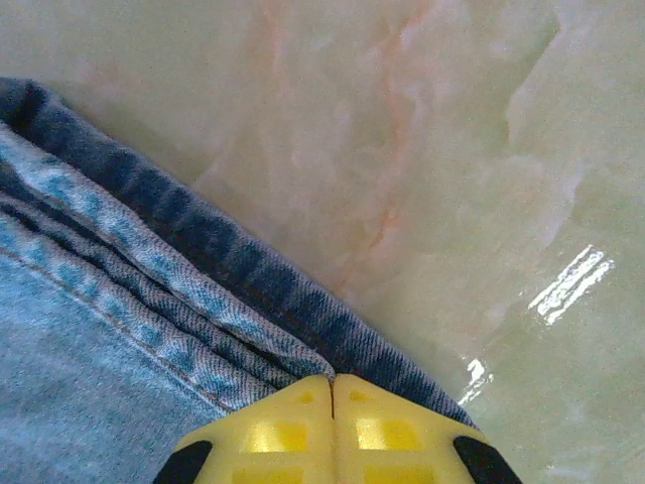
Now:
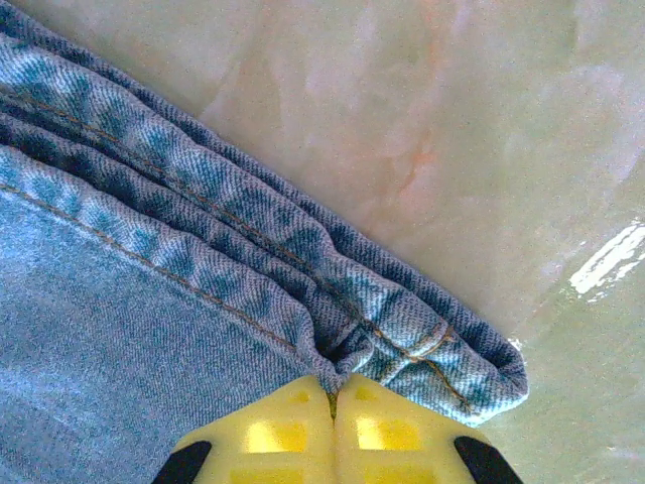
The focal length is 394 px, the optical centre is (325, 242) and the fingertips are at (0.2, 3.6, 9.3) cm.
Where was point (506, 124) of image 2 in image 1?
[456, 197]
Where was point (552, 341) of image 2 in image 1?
[499, 375]
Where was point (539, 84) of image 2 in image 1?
[482, 167]
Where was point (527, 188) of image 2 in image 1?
[473, 248]
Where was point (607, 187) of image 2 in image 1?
[536, 249]
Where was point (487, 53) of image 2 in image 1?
[440, 141]
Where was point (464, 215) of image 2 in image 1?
[422, 269]
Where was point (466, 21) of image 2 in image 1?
[423, 116]
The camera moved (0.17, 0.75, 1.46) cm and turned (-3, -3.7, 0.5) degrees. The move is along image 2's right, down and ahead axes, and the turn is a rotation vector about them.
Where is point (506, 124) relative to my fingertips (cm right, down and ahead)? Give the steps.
Same point in image 1: (456, 197)
Lens distortion: small
With the camera's turn undone = (456, 197) rotated by (3, 3.7, -0.5) degrees = (486, 173)
Shift in y = 173 − 124 = 49 px
Pixels from centre = 173 − 242 = -69 px
Depth = (focal length × move down − pixels from centre × move ahead) / shift = (394 × 0.75 − (-69) × 1.46) / 49 = (295.5 − (-100.74)) / 49 = 396.24 / 49 = 8.1 cm
Right of the camera = (x − centre x) × depth / focal length = (506 − 325) × 8.1 / 394 = 3.7 cm
Down from the camera = (y − centre y) × depth / focal length = (124 − 242) × 8.1 / 394 = -2.4 cm
Offset = (right, down, depth) − fingertips = (3.7, -2.4, 8.1) − (0.2, 3.6, 9.3) = (3.5, -6.0, -1.2) cm
Between the fingers? no
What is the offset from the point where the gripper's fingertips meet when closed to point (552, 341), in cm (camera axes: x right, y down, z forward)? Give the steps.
Same point in image 1: (499, 375)
Lens distortion: small
With the camera's turn undone = (499, 375) rotated by (3, 3.7, -0.5) degrees = (528, 355)
Shift in x = 528 − 552 = -24 px
Pixels from centre = 528 − 325 = 203 px
Depth = (focal length × move right − pixels from centre × move ahead) / shift = (394 × 0.17 − 203 × 1.46) / (-24) = (66.98 − 296.38) / (-24) = -229.4 / (-24) = 9.6 cm
Right of the camera = (x − centre x) × depth / focal length = (552 − 325) × 9.6 / 394 = 5.5 cm
Down from the camera = (y − centre y) × depth / focal length = (341 − 242) × 9.6 / 394 = 2.4 cm
Offset = (right, down, depth) − fingertips = (5.5, 2.4, 9.6) − (0.2, 3.6, 9.3) = (5.3, -1.2, 0.3) cm
Between the fingers? no
